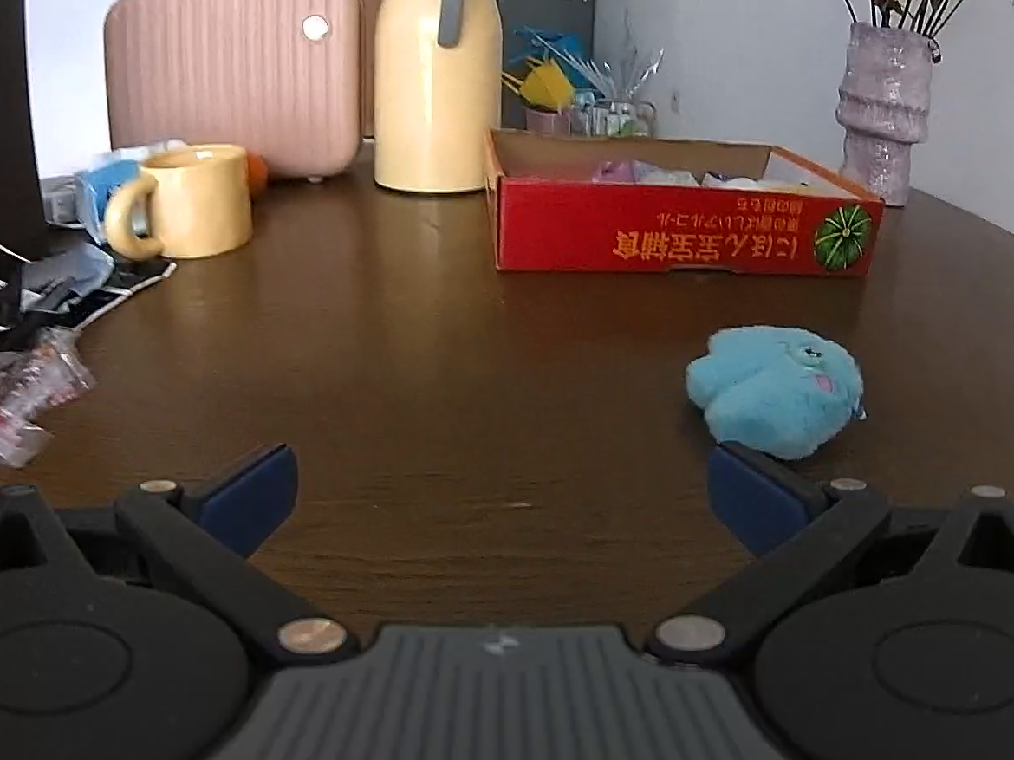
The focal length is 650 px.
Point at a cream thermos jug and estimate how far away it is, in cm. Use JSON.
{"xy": [438, 34], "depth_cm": 60.2}
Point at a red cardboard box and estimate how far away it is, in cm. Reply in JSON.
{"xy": [559, 218], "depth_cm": 46.5}
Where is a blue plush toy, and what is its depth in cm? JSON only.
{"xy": [776, 390], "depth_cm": 27.6}
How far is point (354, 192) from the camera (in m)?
0.676
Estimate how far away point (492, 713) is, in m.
0.047
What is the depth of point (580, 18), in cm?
310.7
